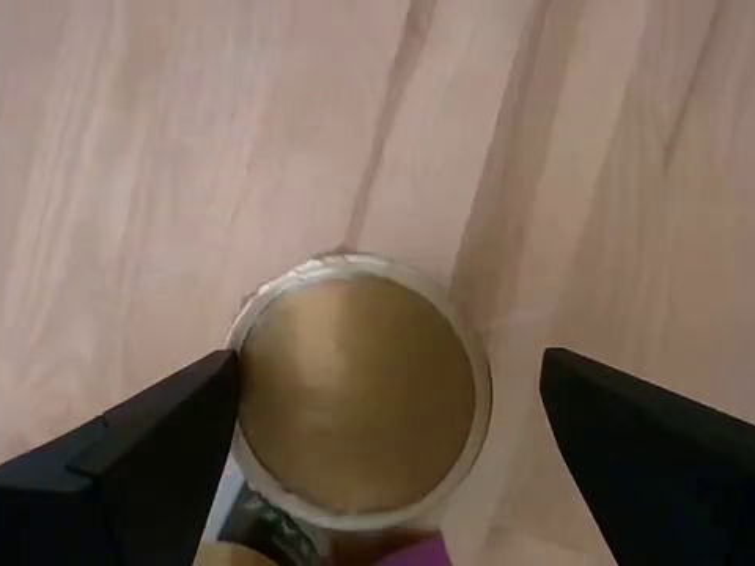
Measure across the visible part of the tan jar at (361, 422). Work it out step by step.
Real size ≈ 6.1 cm
Endpoints: (352, 252), (368, 530)
Size in pixels = √((368 - 352)² + (530 - 252)²) = 278 px
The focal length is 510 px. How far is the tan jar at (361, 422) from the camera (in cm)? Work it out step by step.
Depth = focal length × real size / size in pixels = 510 × 6.1 / 278 = 11.2 cm
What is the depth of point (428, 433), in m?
0.109
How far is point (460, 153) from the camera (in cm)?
20.8
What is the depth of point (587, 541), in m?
0.220
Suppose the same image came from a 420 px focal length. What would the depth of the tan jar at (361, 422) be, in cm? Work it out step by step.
Depth = focal length × real size / size in pixels = 420 × 6.1 / 278 = 9.2 cm
